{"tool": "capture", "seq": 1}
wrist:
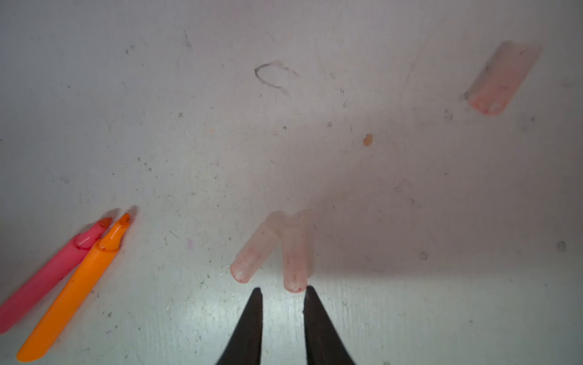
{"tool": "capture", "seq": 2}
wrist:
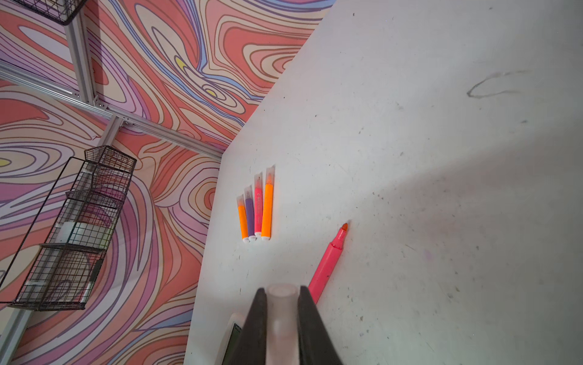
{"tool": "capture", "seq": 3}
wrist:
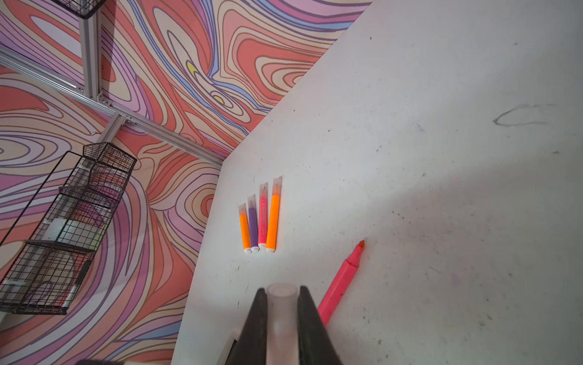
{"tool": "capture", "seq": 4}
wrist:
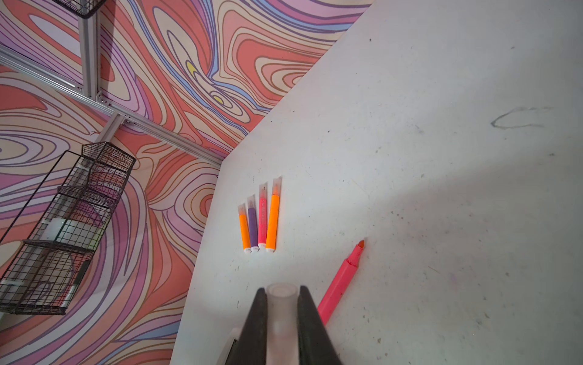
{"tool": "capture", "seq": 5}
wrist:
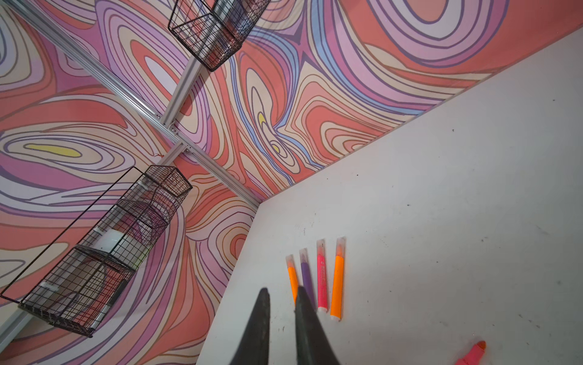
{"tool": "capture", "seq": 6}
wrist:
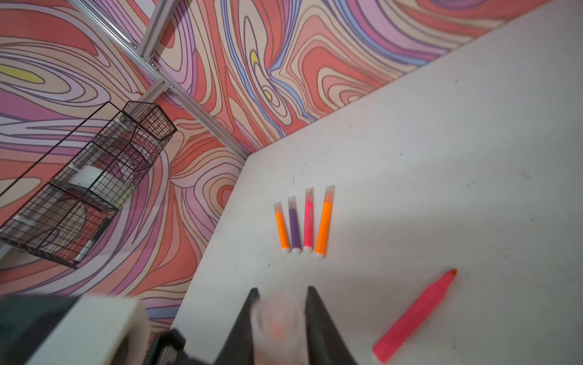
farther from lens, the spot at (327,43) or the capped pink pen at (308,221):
spot at (327,43)
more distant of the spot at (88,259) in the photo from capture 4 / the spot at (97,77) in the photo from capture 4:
spot at (97,77) in the photo from capture 4
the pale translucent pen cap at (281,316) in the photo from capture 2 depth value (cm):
9
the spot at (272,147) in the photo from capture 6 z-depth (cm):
73
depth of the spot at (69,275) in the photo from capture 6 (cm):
47
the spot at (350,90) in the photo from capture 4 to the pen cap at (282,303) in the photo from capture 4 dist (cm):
33
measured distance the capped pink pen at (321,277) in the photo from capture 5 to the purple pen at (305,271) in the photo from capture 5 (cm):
5
